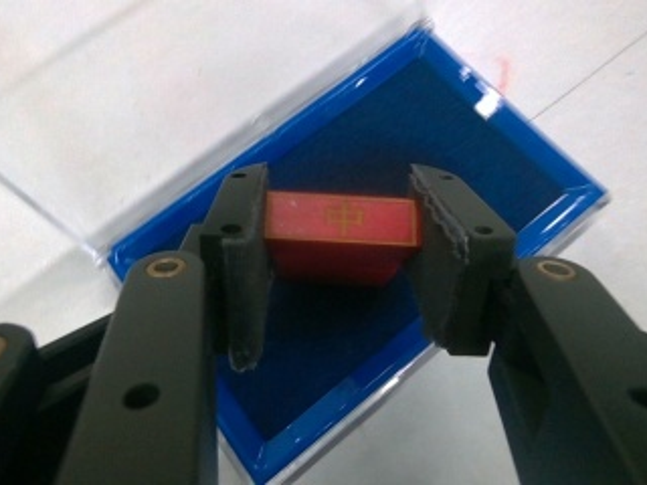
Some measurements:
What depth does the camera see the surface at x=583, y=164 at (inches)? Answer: 6.1 in
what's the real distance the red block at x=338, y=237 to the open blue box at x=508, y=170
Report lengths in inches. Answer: 2.8 in
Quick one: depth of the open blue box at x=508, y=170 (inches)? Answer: 5.5 in
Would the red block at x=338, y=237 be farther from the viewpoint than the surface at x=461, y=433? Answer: No
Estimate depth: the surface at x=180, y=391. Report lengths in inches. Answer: 2.1 in
